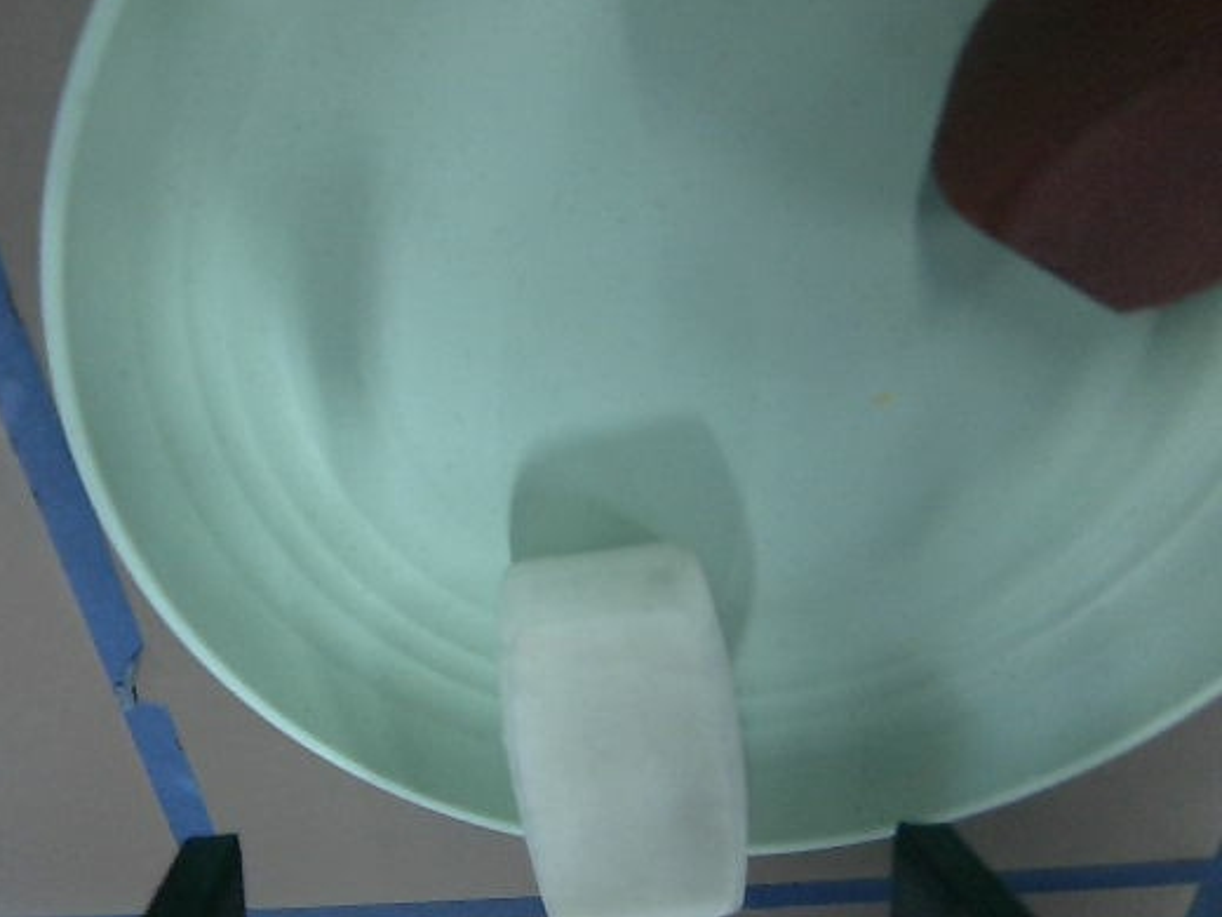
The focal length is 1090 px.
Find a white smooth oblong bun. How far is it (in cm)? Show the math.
Location: (621, 739)
Endpoints: (511, 767), (740, 739)
Apparent size = √((740 − 511)² + (767 − 739)²) = 231 px
Real size ≈ 3.6 cm
Distance = focal length × real size ÷ apparent size = 1090 × 3.6 ÷ 231 = 17.0 cm
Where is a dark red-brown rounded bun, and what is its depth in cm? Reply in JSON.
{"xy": [1091, 114], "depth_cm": 11.4}
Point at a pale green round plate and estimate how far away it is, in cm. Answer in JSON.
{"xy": [377, 255], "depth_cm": 15.3}
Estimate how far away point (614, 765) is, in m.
0.17
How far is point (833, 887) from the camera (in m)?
0.25
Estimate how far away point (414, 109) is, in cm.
14.1
